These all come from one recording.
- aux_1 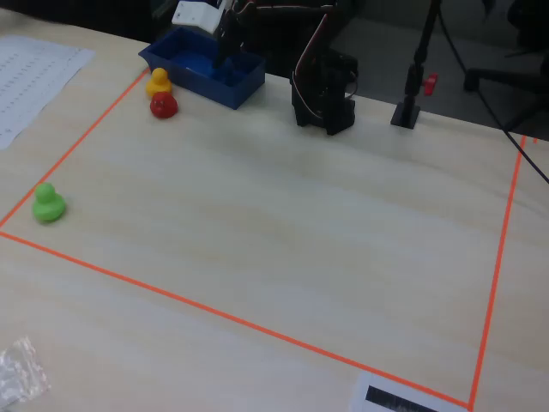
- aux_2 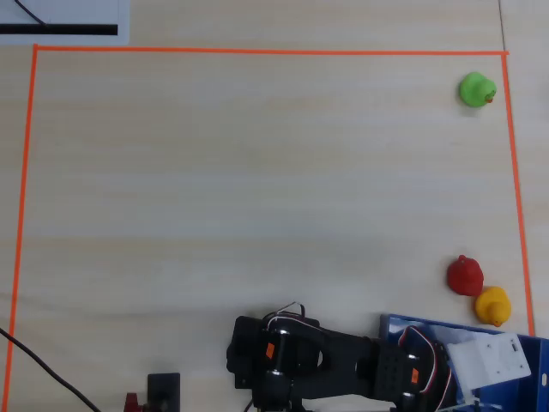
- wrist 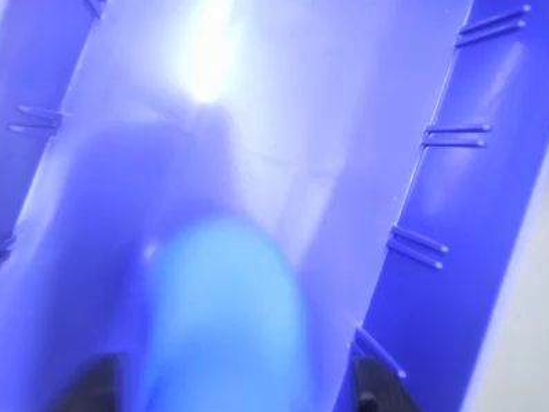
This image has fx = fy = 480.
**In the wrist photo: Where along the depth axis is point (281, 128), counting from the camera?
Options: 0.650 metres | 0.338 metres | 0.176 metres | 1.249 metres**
0.176 metres

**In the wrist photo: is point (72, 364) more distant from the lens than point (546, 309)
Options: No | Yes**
No

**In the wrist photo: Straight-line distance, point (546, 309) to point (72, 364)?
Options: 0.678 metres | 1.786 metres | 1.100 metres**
1.100 metres

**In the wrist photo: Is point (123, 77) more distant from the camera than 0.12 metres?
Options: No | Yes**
Yes

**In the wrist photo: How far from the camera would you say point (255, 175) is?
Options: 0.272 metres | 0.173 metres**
0.173 metres

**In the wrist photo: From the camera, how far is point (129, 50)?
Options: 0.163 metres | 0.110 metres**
0.163 metres

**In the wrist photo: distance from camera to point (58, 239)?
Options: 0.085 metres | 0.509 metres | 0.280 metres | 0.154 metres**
0.154 metres

